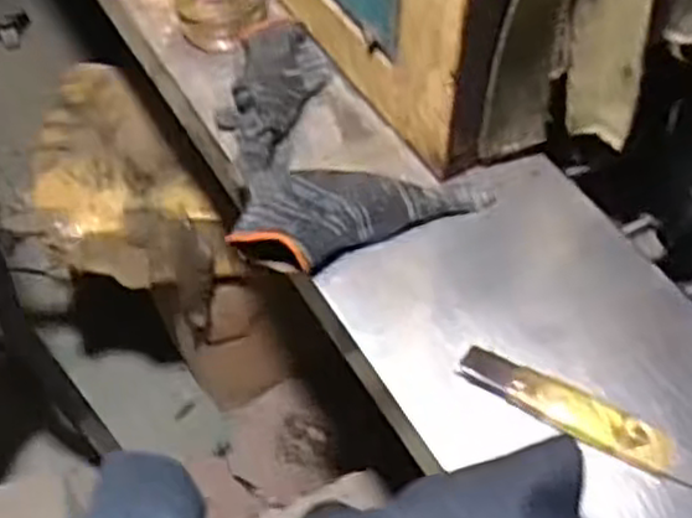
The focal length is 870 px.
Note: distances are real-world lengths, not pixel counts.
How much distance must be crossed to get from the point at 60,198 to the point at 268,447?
0.491 metres

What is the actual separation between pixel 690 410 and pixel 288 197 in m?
0.301

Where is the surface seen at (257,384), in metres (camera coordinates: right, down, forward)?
(-0.127, 0.180, 1.229)

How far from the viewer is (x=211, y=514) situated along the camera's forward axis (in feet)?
3.872

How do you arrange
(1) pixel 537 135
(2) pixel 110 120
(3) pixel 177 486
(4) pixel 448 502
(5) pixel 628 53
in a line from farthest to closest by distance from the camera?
(2) pixel 110 120, (1) pixel 537 135, (5) pixel 628 53, (3) pixel 177 486, (4) pixel 448 502

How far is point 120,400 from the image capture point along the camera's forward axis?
1.355 meters

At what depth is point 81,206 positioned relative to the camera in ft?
3.334

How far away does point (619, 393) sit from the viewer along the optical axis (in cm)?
57.2

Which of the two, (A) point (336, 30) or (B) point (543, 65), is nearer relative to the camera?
(B) point (543, 65)

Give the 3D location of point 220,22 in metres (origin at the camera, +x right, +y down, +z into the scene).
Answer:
(-0.108, -0.202, 0.749)

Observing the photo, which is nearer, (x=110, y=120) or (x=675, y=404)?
(x=675, y=404)

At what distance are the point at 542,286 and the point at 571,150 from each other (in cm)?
13.3

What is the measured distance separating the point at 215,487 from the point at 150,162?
48.6 cm

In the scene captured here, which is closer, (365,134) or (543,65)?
(543,65)

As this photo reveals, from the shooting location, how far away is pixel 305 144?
707 millimetres

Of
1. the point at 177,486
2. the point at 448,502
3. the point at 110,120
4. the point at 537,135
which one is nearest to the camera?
the point at 448,502

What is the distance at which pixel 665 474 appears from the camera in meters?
0.531

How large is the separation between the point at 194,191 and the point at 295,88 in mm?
339

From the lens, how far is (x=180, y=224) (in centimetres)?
99.5

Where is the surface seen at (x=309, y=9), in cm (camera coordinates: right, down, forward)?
(-3.1, -20.7, 73.4)

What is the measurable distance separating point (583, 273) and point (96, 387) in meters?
0.962

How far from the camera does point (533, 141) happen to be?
0.673 m

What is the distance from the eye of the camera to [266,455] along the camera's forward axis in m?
1.260
